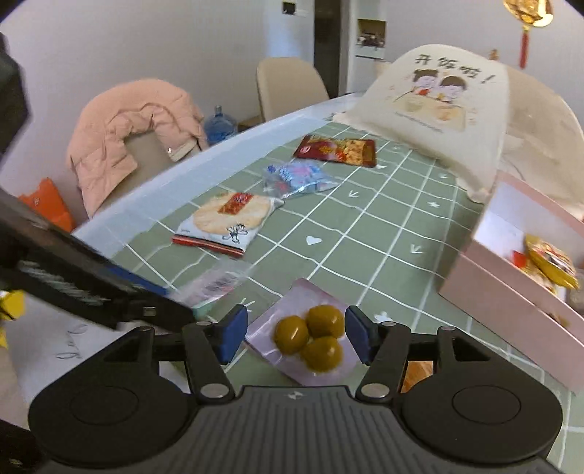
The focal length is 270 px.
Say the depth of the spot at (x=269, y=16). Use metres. 1.87 m
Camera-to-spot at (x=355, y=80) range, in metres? 3.48 m
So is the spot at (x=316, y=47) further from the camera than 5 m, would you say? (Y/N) N
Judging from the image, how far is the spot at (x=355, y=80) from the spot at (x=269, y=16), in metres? 2.01 m
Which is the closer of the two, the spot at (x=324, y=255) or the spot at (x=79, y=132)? the spot at (x=324, y=255)
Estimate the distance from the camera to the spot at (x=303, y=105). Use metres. 1.08 m
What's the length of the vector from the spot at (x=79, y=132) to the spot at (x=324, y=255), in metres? 0.94 m
